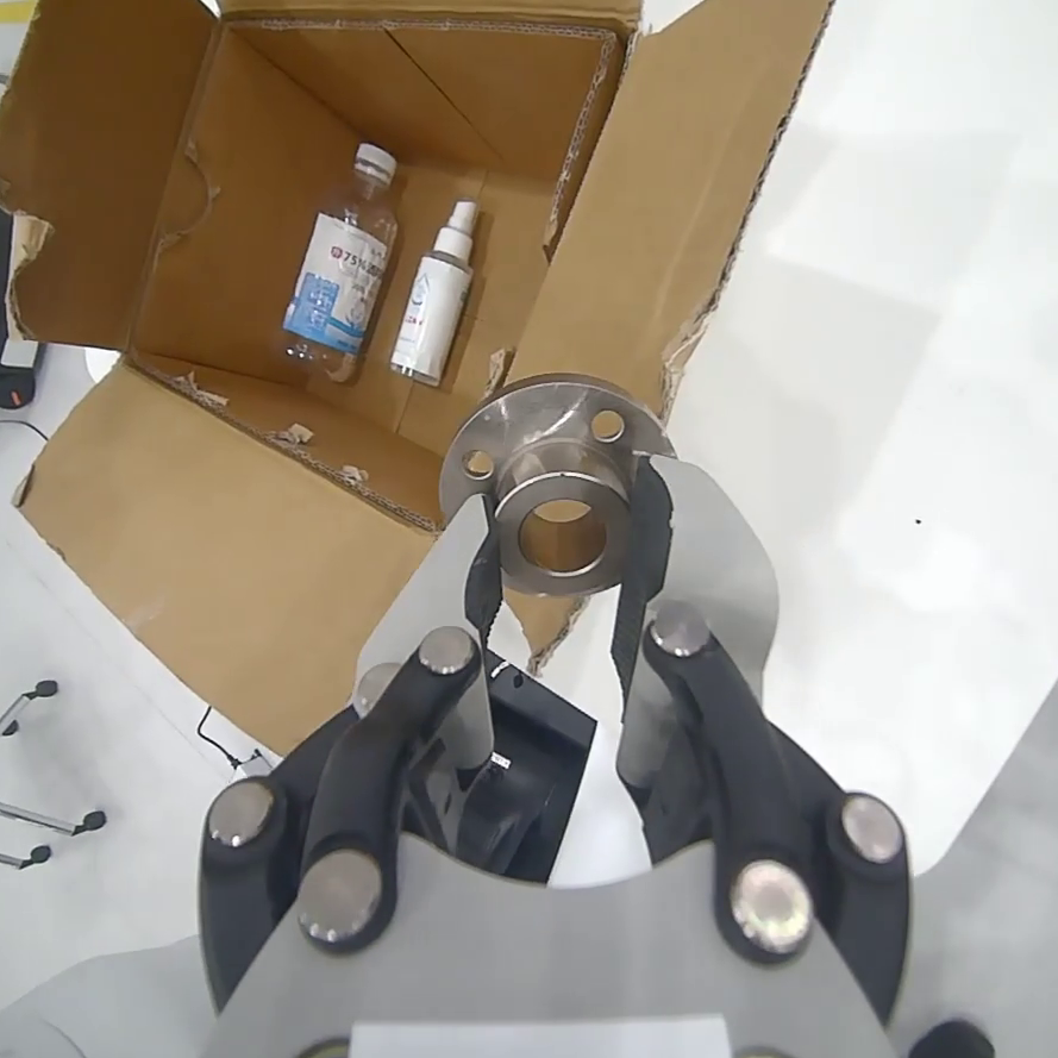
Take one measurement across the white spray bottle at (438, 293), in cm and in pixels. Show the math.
True span: about 14.0 cm
Endpoints: (413, 378), (467, 199)
Apparent span = sqrt((467 - 413)^2 + (378 - 199)^2) = 187 px
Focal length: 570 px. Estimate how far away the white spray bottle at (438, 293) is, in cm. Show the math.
Distance = focal length * true span / apparent span = 570 * 14.0 / 187 = 42.7 cm
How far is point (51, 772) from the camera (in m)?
1.848
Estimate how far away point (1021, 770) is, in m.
0.782
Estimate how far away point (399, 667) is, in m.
0.087
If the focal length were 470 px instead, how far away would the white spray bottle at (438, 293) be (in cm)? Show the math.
Distance = focal length * true span / apparent span = 470 * 14.0 / 187 = 35.2 cm
